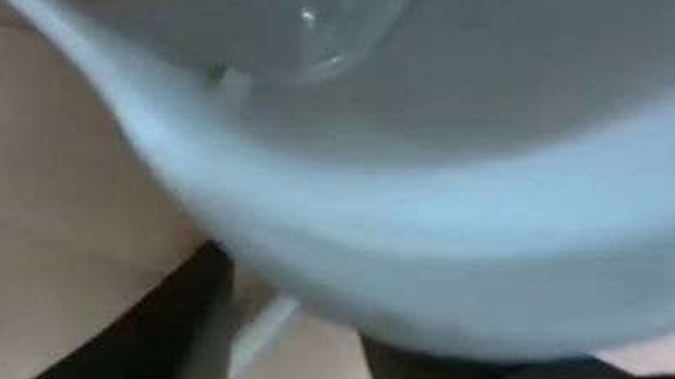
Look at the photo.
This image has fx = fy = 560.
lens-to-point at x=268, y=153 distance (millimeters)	82
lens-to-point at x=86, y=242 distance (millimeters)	83
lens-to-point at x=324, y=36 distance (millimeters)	82
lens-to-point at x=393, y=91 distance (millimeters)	86
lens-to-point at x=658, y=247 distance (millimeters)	93
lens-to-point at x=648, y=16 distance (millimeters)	89
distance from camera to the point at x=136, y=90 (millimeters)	75
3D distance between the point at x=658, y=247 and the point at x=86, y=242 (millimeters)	88
